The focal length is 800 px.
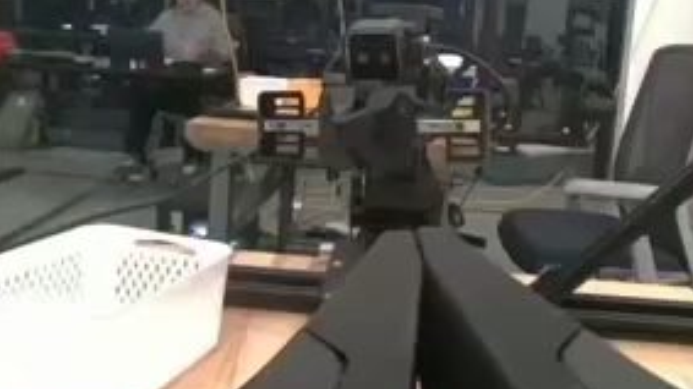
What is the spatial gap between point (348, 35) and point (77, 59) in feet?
13.136

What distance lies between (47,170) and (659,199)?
447.7 cm

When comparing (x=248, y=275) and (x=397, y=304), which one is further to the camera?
(x=248, y=275)

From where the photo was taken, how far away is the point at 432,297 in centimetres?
8.8

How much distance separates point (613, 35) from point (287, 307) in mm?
4405

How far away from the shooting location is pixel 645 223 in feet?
2.493

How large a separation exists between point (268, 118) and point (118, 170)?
4131mm

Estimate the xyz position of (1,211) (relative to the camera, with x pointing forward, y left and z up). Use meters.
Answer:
(3.971, 1.719, -0.081)

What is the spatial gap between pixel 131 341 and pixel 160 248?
0.540ft

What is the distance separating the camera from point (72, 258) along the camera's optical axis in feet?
2.261

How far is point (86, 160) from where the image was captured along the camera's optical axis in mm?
4647

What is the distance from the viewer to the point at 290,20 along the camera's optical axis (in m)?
4.654

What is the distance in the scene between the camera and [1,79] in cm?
452.1

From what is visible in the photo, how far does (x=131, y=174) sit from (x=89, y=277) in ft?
12.986

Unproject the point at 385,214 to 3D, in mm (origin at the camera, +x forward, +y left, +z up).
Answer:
(746, -37, -17)

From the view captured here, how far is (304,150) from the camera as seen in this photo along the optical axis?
0.641m

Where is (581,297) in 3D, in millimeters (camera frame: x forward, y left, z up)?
(790, -231, -100)

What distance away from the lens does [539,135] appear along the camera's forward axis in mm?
2474

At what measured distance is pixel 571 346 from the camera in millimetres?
72
